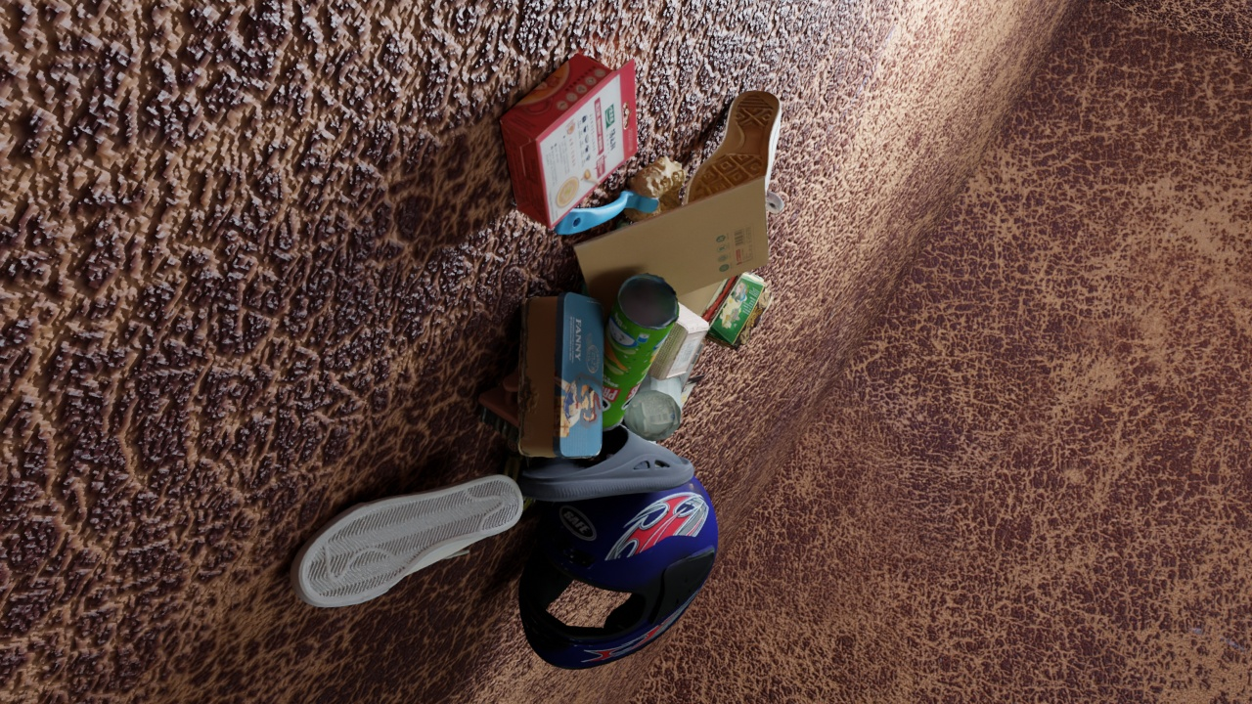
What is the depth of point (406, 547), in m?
0.86
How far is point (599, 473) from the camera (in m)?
1.07
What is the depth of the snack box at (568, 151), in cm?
79.1
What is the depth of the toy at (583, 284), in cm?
101.1
